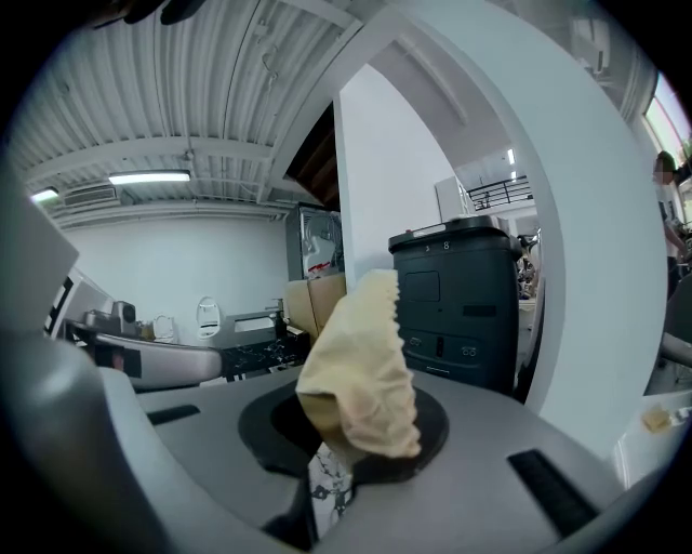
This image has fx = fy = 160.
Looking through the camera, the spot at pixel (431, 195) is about 1.59m away.
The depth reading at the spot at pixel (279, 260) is 3.20m.
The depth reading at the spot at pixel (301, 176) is 2.13m.
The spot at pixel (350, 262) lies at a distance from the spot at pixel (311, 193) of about 1.95m.
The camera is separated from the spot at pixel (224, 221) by 2.60m.
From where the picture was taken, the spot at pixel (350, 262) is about 0.90m away.
